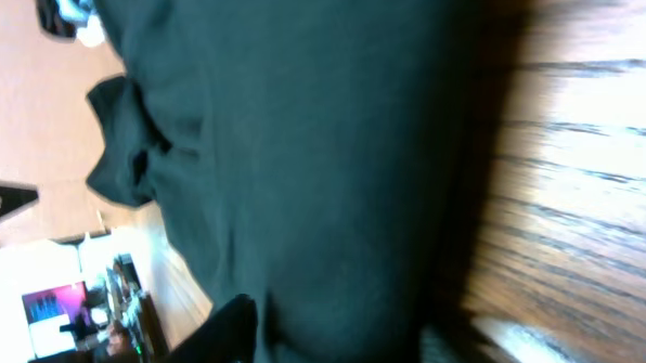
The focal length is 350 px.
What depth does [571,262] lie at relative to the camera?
65mm

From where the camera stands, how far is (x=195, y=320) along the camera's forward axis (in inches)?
13.70

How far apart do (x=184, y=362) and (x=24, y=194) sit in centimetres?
43.0

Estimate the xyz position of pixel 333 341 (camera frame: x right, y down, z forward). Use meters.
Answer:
(0.003, 0.040, 0.088)

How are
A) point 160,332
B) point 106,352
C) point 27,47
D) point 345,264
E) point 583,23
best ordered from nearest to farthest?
1. point 583,23
2. point 345,264
3. point 106,352
4. point 160,332
5. point 27,47

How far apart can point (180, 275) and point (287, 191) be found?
343 mm

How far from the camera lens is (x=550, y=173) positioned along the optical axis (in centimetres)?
6.7

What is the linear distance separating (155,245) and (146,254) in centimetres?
12.2

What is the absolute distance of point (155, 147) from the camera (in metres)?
0.254

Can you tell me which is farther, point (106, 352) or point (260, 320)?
point (106, 352)

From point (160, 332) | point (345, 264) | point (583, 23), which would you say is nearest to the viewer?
point (583, 23)

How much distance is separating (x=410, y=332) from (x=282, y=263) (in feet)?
0.122

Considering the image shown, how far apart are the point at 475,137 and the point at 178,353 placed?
0.245ft

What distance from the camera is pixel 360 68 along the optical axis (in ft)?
0.249

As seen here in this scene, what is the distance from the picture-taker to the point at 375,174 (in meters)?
0.077

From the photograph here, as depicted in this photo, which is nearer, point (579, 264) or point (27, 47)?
point (579, 264)

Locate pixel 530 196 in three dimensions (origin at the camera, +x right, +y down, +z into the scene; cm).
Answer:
(4.2, 0.3, 7.1)

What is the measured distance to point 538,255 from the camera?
70 millimetres

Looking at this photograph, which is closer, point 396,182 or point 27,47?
point 396,182

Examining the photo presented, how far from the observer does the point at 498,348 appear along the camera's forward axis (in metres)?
0.080

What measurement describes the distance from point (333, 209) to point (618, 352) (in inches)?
2.35

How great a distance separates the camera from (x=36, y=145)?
2.675ft

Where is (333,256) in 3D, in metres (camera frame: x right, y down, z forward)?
(0.003, 0.018, 0.085)
